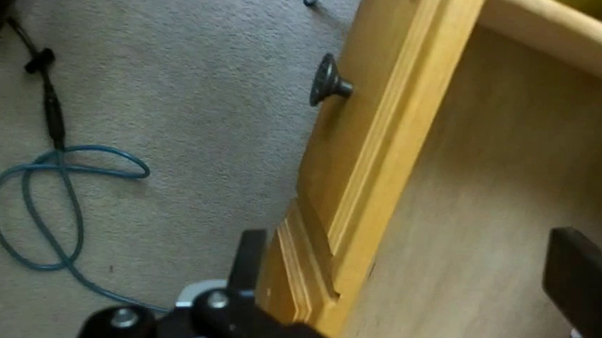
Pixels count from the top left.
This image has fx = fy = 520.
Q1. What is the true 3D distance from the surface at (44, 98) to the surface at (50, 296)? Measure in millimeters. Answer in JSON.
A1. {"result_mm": 381}

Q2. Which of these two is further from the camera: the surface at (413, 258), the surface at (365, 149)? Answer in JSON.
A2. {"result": "surface at (413, 258)"}

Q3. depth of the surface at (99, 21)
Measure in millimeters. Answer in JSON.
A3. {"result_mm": 841}

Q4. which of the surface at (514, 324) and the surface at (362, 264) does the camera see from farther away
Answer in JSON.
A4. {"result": "surface at (514, 324)"}

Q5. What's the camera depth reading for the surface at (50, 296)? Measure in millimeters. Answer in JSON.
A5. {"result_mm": 991}

